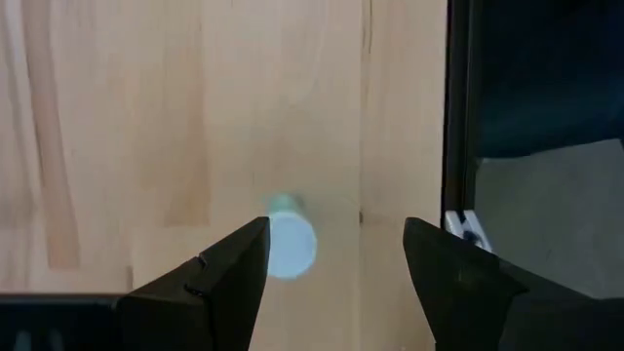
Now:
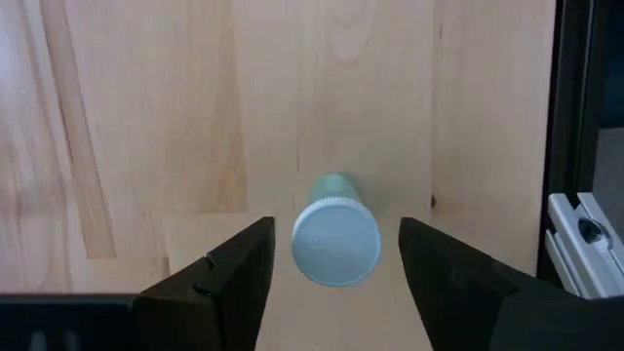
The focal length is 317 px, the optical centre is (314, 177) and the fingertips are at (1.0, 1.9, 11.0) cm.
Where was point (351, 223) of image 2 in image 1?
[298, 234]
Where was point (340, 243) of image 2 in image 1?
[289, 248]
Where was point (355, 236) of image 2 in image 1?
[298, 245]
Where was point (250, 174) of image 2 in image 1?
[212, 192]
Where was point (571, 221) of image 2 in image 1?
[459, 232]
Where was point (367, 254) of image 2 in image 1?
[306, 261]
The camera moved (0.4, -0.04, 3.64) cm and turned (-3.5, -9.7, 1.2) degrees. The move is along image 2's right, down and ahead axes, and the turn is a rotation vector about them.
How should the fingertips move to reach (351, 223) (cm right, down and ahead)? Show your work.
In image 1: (298, 234)
Lens distortion: small
Without the rotation = (298, 234) rotated by (3.5, 9.7, -1.2) degrees = (353, 214)
Parallax in y = 214 - 223 = -9 px, too small to triangulate
Depth by eye ≈ 10.3 cm
Right of the camera = (x - centre x) · depth / focal length = (351 - 314) · 10.3 / 317 = 1.2 cm
Down from the camera = (y - centre y) · depth / focal length = (223 - 177) · 10.3 / 317 = 1.5 cm
From the fingertips = (right, down, depth) - fingertips = (1.2, 1.5, 10.3) - (1.0, 1.9, 11.0) = (0.2, -0.4, -0.7) cm
Would closing now pinch that exact spot? yes
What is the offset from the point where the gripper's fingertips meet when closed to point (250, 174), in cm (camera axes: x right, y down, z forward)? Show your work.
In image 1: (212, 192)
Lens distortion: small
Without the rotation = (212, 192) rotated by (3.5, 9.7, -1.2) degrees = (269, 174)
Parallax in x = 269 - 250 = 19 px
Pixels from centre = 269 - 314 = -45 px
Depth = (focal length · move right - pixels from centre · move ahead) / parallax = (317 · 0.4 - (-45) · 3.64) / 19 = (126.8 - (-163.8)) / 19 = 290.6 / 19 = 15.3 cm
Right of the camera = (x - centre x) · depth / focal length = (250 - 314) · 15.3 / 317 = -3.1 cm
Down from the camera = (y - centre y) · depth / focal length = (174 - 177) · 15.3 / 317 = -0.1 cm
From the fingertips = (right, down, depth) - fingertips = (-3.1, -0.1, 15.3) - (1.0, 1.9, 11.0) = (-4.1, -2.0, 4.3) cm
Would closing now pinch that exact spot? no
